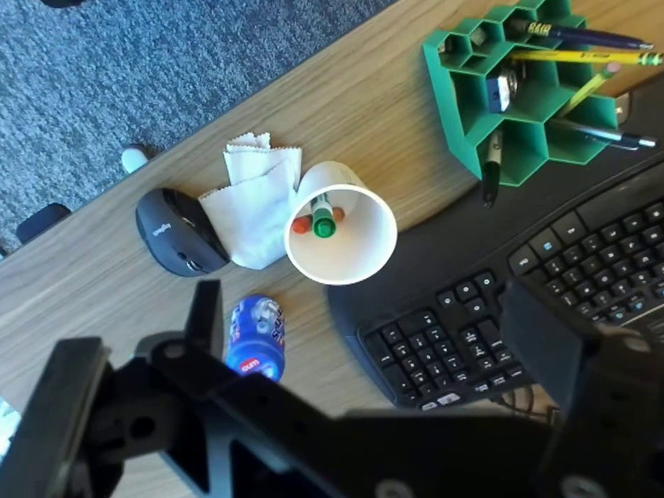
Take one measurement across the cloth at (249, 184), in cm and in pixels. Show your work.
Real size ≈ 13.3 cm
Endpoints: (234, 262), (259, 135)
Apparent size = sqrt((259 - 234)^2 + (262 - 135)^2) = 129 px
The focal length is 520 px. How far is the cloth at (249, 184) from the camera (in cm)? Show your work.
Depth = focal length * real size / apparent size = 520 * 13.3 / 129 = 53.6 cm
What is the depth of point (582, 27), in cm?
36.5
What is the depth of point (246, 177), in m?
0.495
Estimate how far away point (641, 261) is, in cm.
47.7
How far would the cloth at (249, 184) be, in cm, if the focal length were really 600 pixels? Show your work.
Depth = focal length * real size / apparent size = 600 * 13.3 / 129 = 61.9 cm
